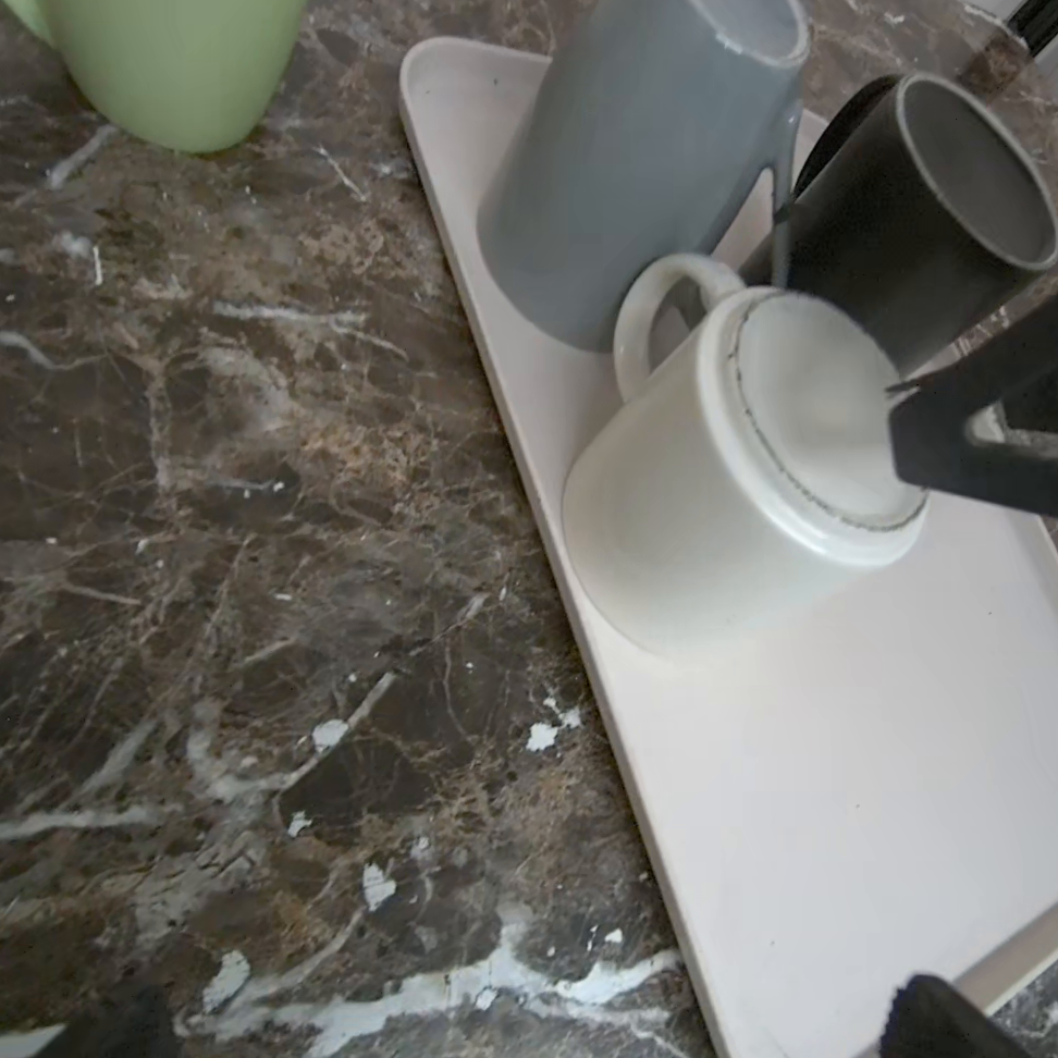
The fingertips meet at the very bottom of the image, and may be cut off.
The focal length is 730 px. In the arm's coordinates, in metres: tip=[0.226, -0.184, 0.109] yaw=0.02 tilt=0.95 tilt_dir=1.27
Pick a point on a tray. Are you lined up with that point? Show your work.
Tray: at (899, 791)
Where the gripper would land if it went straight down: (347, 998)
Error right in the image ≈ 0.200 m
Error up in the image ≈ 0.060 m
Image right, in the arm's axes = (cos(yaw), sin(yaw)) = (cos(0.02), sin(0.02)) = (1.000, 0.020)
Image up, in the arm's axes = (-sin(yaw), cos(yaw)) = (-0.020, 1.000)
Move = error right × image right + error up × image up = 0.200 × (1.000, 0.020) + 0.060 × (-0.020, 1.000) = (0.199, 0.064) m
Goal = tip + move = (0.226, -0.184) + (0.199, 0.064) = (0.425, -0.120) m
Distance to move = √(0.199² + 0.064²) = 0.209 m
Lined up (within 0.02 m)? 0.209 ≥ 0.02, so no
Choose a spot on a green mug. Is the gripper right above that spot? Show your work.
Green mug: at (167, 29)
Where the gripper would land if it went straight down: (347, 998)
Error right in the image ≈ -0.080 m
Error up in the image ≈ 0.225 m
Image right, in the arm's axes = (cos(yaw), sin(yaw)) = (cos(0.02), sin(0.02)) = (1.000, 0.020)
Image up, in the arm's axes = (-sin(yaw), cos(yaw)) = (-0.020, 1.000)
Move = error right × image right + error up × image up = -0.080 × (1.000, 0.020) + 0.225 × (-0.020, 1.000) = (-0.085, 0.223) m
Goal = tip + move = (0.226, -0.184) + (-0.085, 0.223) = (0.141, 0.039) m
Distance to move = √((-0.085)² + 0.223²) = 0.239 m
Lined up (within 0.02 m)? 0.239 ≥ 0.02, so no
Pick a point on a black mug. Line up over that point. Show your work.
Black mug: at (921, 216)
Where the gripper would land if it went straight down: (347, 998)
Error right in the image ≈ 0.144 m
Error up in the image ≈ 0.212 m
Image right, in the arm's axes = (cos(yaw), sin(yaw)) = (cos(0.02), sin(0.02)) = (1.000, 0.020)
Image up, in the arm's axes = (-sin(yaw), cos(yaw)) = (-0.020, 1.000)
Move = error right × image right + error up × image up = 0.144 × (1.000, 0.020) + 0.212 × (-0.020, 1.000) = (0.140, 0.215) m
Goal = tip + move = (0.226, -0.184) + (0.140, 0.215) = (0.366, 0.031) m
Distance to move = √(0.140² + 0.215²) = 0.257 m
Lined up before the move (within 0.02 m)? 0.257 ≥ 0.02, so no
